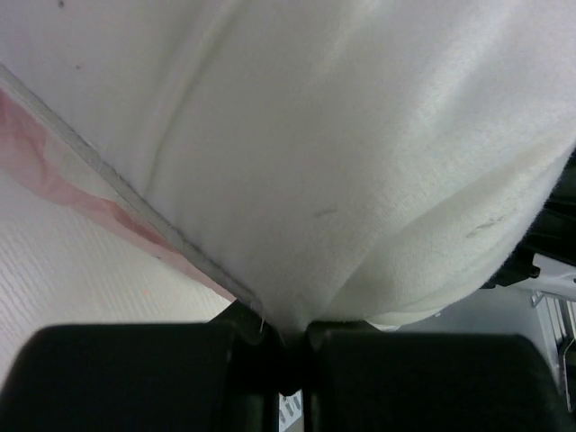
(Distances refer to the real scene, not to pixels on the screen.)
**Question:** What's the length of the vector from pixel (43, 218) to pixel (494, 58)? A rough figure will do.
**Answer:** 31 cm

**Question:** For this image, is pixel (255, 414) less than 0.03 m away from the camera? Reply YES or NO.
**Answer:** NO

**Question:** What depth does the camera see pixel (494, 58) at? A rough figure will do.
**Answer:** 9 cm

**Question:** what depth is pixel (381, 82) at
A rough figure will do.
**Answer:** 9 cm

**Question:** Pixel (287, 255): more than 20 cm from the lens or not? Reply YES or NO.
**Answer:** NO

